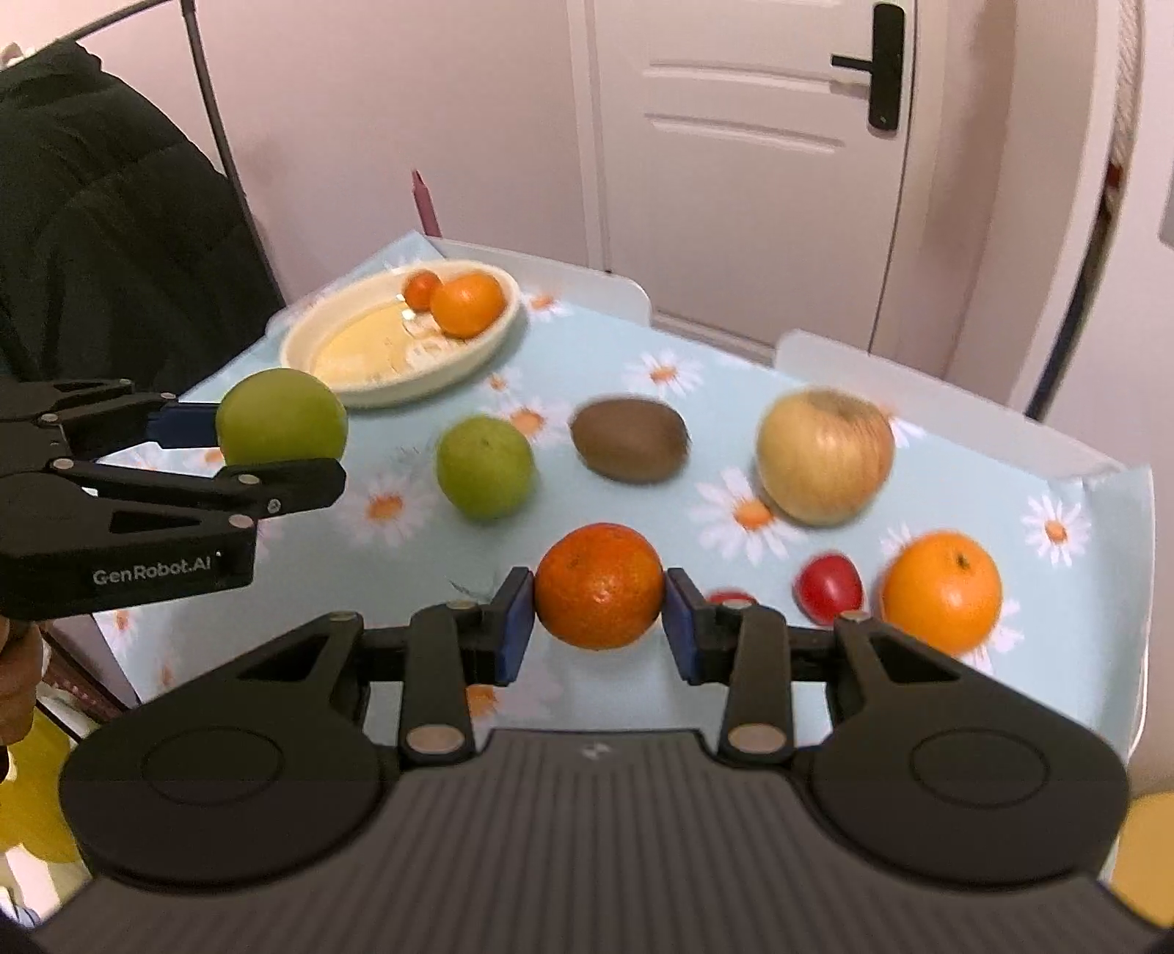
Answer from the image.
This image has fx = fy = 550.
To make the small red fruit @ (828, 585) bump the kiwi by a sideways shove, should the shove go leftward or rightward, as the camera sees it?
leftward
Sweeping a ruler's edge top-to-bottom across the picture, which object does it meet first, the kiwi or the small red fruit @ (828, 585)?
the kiwi
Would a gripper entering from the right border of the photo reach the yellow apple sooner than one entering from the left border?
yes
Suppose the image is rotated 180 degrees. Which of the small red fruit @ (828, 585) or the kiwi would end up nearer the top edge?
the small red fruit
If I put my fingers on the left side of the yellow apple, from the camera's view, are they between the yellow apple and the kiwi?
yes
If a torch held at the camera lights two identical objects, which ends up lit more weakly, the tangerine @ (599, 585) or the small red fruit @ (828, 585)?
the small red fruit
